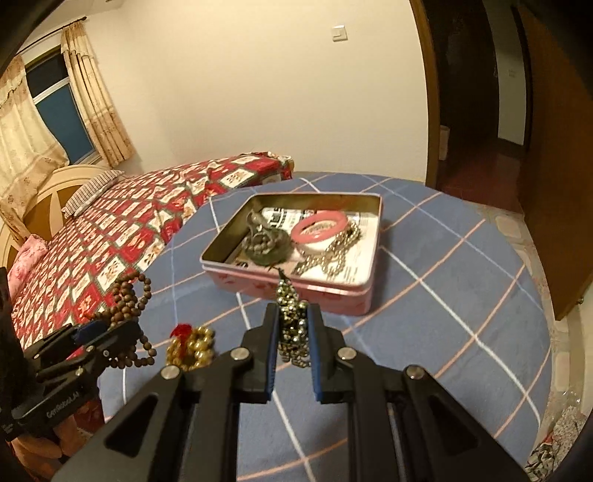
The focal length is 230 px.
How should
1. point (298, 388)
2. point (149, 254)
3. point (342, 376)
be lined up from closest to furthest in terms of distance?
point (342, 376), point (298, 388), point (149, 254)

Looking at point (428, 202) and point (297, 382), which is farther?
point (428, 202)

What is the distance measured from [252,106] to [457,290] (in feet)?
5.34

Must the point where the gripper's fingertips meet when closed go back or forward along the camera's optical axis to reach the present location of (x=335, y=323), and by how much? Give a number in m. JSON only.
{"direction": "forward", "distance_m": 0.081}

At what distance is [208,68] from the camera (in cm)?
118.9

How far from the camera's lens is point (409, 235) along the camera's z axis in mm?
262

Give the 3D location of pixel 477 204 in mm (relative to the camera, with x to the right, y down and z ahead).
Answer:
(1238, -322, 1093)

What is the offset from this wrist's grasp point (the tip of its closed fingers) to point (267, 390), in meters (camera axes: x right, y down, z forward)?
(-0.009, 0.010, -0.063)

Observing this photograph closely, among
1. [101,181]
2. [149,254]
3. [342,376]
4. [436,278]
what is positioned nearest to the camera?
[342,376]

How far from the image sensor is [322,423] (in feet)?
0.47

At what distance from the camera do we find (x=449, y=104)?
164.7 centimetres

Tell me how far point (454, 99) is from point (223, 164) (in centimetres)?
265.7

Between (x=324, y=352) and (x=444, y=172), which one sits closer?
(x=324, y=352)

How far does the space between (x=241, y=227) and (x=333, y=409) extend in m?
0.27

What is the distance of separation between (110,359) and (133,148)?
239.6 centimetres

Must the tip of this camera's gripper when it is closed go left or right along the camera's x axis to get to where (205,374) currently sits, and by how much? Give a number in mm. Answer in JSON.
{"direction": "left", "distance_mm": 32}

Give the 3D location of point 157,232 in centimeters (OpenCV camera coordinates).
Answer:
(-28.5, -4.5, 42.9)

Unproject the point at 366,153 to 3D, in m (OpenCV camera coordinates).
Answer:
(0.485, -0.626, 1.273)

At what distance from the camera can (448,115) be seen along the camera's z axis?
175.0 centimetres

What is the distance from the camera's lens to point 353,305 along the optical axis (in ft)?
0.65

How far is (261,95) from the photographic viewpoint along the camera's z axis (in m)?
1.25

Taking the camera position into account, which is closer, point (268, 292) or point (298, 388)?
point (298, 388)

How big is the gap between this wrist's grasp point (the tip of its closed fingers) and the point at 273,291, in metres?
0.11

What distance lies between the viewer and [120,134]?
1.46 meters

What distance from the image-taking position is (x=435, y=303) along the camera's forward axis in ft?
0.62

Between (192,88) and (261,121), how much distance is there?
27.83 inches

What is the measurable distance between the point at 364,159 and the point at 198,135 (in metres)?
1.44
